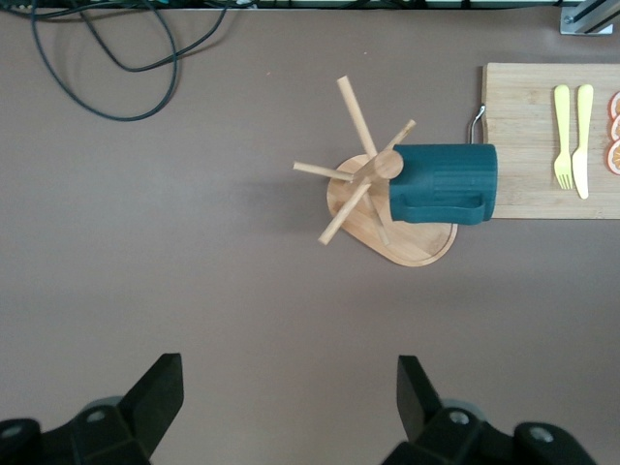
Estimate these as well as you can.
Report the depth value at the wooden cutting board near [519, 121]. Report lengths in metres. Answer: Close to 0.578 metres.
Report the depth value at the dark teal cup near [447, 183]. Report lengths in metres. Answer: Close to 0.346 metres.
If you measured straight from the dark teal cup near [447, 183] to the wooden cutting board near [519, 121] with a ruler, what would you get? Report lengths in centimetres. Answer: Straight line: 33.1 centimetres.
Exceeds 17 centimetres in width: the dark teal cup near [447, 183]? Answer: No
